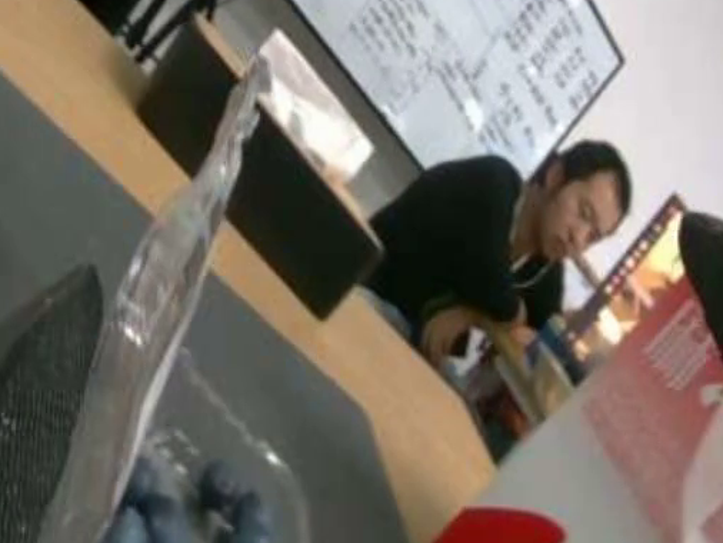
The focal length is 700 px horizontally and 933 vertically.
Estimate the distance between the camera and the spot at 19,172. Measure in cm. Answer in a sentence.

The spot at 19,172 has a depth from the camera of 35.6 centimetres.

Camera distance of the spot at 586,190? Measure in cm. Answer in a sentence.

The camera is separated from the spot at 586,190 by 179.2 centimetres.

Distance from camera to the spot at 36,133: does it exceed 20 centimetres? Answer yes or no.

yes

